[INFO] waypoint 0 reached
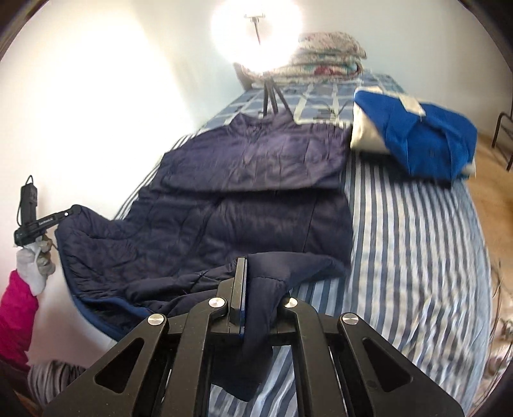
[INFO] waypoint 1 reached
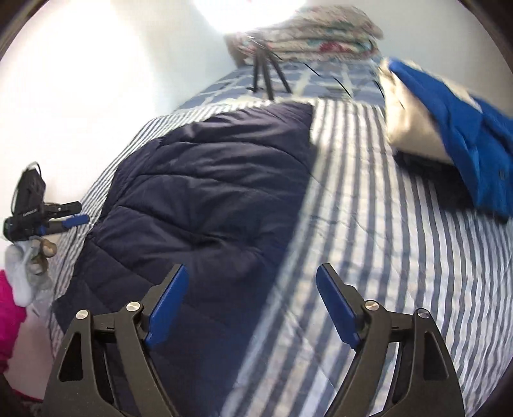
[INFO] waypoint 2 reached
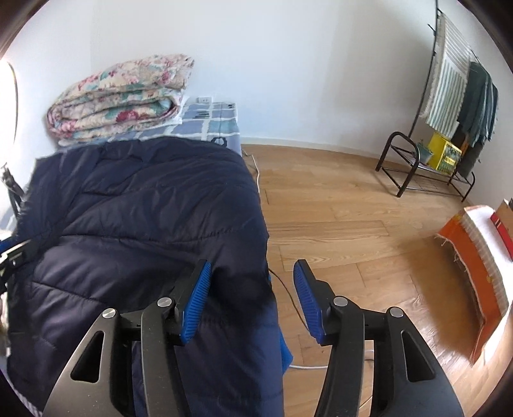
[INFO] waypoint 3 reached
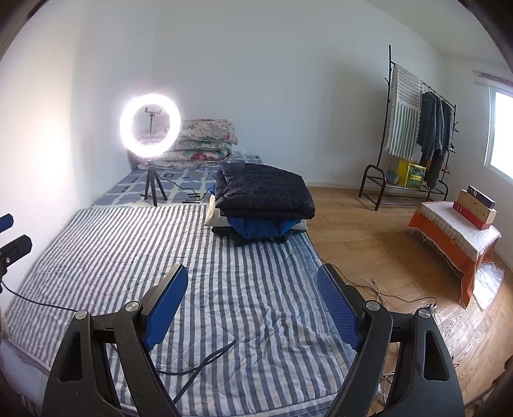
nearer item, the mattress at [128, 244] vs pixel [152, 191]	The mattress at [128, 244].
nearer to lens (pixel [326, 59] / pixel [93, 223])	Pixel [93, 223].
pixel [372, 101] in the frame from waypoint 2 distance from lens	38.1 inches.
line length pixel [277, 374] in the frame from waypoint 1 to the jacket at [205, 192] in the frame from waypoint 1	6.7 inches.
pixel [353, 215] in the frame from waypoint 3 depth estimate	53.3 inches.
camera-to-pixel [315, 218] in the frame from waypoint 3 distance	50.7 inches.
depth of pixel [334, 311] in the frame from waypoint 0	8.0 inches.
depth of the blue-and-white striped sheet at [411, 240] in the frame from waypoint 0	8.7 inches.
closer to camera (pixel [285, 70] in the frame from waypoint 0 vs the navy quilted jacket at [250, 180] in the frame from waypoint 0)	The navy quilted jacket at [250, 180] in the frame from waypoint 0.
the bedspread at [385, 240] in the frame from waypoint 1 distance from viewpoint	6.0 inches.
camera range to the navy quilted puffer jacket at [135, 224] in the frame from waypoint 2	5.5 inches.
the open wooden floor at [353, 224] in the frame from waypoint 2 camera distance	29.8 inches.
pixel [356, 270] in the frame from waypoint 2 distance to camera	24.0 inches.
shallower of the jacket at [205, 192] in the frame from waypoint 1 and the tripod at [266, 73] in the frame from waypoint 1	The jacket.
